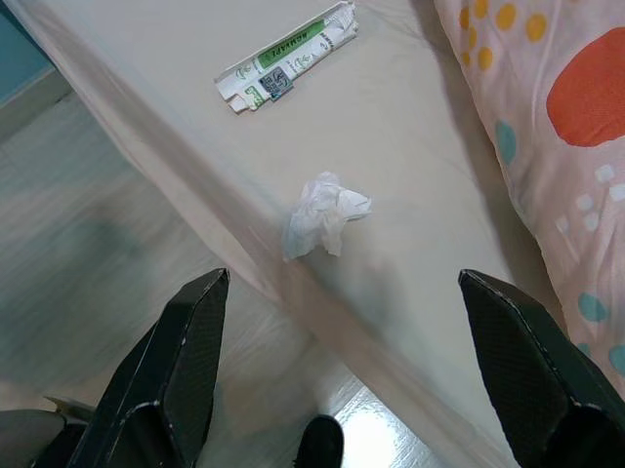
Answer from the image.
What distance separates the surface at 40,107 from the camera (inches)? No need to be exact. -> About 36 in from the camera.
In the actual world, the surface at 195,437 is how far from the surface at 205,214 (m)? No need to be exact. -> They're about 0.44 m apart.
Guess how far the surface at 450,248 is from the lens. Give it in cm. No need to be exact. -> About 31 cm.
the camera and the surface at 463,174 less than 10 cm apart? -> No.
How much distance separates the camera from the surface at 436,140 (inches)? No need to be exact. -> About 13 in from the camera.
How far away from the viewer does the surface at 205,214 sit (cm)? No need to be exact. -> 50 cm or so.
